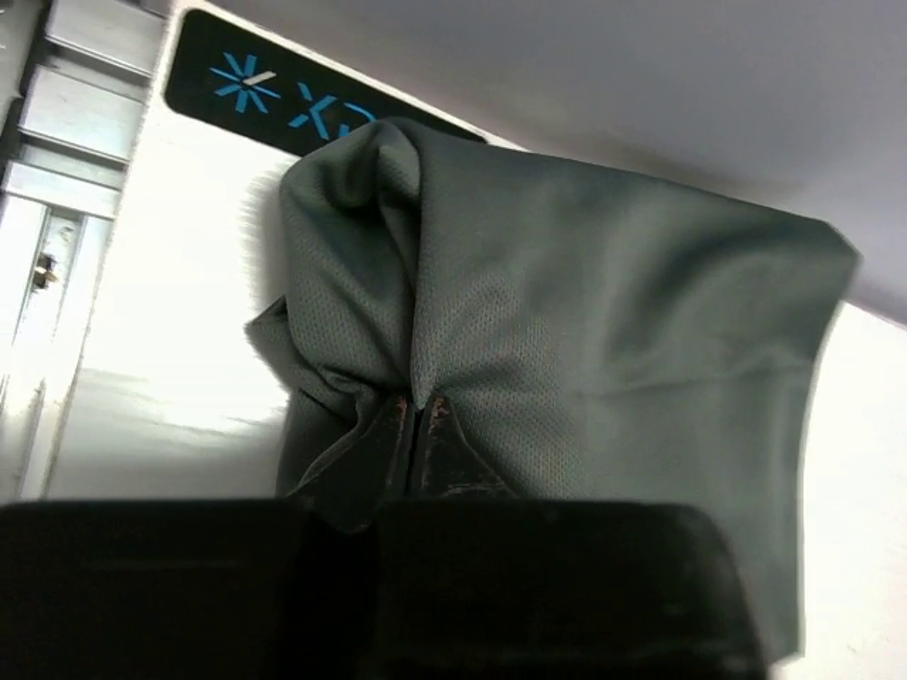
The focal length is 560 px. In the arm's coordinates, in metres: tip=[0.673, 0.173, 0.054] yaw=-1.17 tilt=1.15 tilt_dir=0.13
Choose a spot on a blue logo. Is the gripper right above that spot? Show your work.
Blue logo: at (247, 88)
Where the gripper would land: (372, 414)
Offset right in the image ≈ -0.046 m
Offset up in the image ≈ 0.096 m
Image right, in the arm's axes = (cos(yaw), sin(yaw)) = (cos(-1.17), sin(-1.17)) = (0.390, -0.921)
Image up, in the arm's axes = (-sin(yaw), cos(yaw)) = (0.921, 0.390)
Move = offset right · image right + offset up · image up = -0.046 · (0.390, -0.921) + 0.096 · (0.921, 0.390) = (0.070, 0.080) m
New position = tip + move = (0.673, 0.173) + (0.070, 0.080) = (0.743, 0.253) m
Length of the move = √(0.070² + 0.080²) = 0.106 m
Lined up (within 0.02 m)? 0.106 ≥ 0.02, so no
